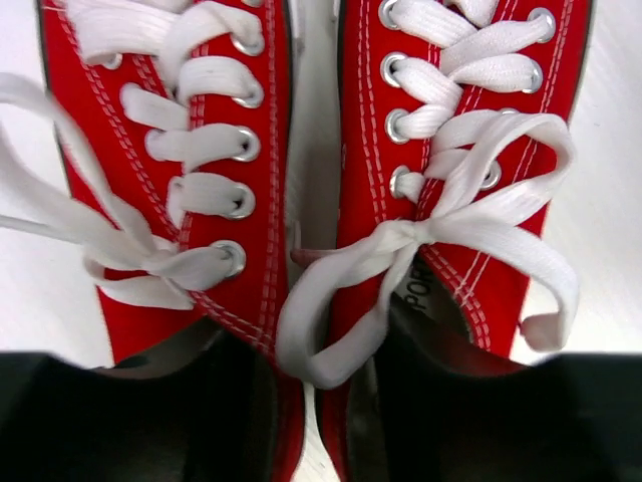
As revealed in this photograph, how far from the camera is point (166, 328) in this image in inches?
4.66

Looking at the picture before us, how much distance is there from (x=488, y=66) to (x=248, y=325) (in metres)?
0.096

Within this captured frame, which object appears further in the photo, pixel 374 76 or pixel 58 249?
pixel 58 249

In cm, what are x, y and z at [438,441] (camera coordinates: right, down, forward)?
(2.1, 3.5, 6.9)

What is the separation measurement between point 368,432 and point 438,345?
41 millimetres

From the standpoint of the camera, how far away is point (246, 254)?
0.099 metres

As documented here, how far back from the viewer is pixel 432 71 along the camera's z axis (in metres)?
0.107

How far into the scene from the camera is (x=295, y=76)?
0.155m

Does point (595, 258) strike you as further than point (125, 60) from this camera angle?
Yes

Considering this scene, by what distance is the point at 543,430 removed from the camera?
0.141 feet

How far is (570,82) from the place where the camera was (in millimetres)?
114

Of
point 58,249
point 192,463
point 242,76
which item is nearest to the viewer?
point 192,463

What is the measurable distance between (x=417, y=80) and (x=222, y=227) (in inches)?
2.58

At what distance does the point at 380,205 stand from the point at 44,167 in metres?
0.140

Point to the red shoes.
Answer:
(95, 152)

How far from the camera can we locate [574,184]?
0.164 metres

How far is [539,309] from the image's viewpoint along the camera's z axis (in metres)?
0.169

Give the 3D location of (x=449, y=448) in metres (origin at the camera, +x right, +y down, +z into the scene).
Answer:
(0.021, 0.034, 0.065)
